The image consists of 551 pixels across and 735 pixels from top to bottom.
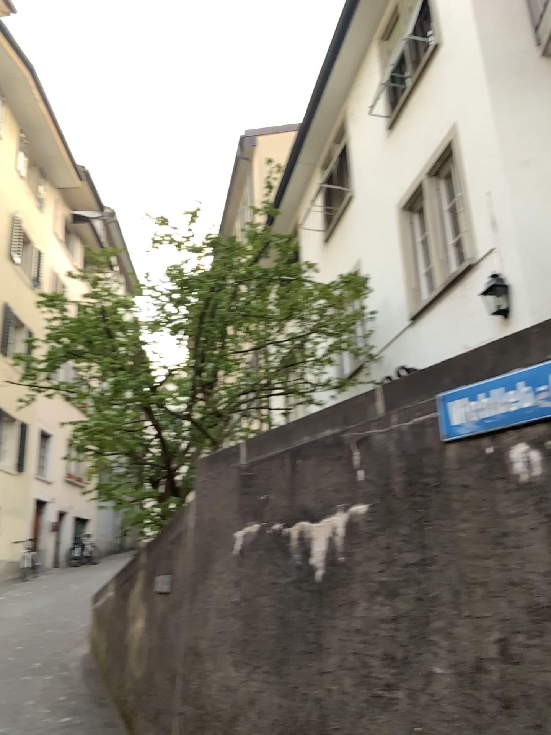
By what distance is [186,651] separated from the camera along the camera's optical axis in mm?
3906

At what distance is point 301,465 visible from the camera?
335 centimetres

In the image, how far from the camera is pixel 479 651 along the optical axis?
7.29ft

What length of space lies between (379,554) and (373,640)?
354mm

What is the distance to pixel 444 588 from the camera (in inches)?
94.6

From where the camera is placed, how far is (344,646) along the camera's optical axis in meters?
2.76

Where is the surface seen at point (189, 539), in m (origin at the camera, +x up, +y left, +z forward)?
(-1.19, 0.60, 4.23)

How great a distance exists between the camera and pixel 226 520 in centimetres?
387

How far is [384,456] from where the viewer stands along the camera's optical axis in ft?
9.34

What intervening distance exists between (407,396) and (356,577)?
33.7 inches

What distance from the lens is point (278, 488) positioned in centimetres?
348

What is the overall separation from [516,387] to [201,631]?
2.55 meters

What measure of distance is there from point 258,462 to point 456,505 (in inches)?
58.9

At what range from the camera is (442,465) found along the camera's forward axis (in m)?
2.56

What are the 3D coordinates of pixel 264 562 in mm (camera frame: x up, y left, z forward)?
(-1094, 70, 3420)

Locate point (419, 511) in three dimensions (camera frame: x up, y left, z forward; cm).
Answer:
(-62, -60, 261)
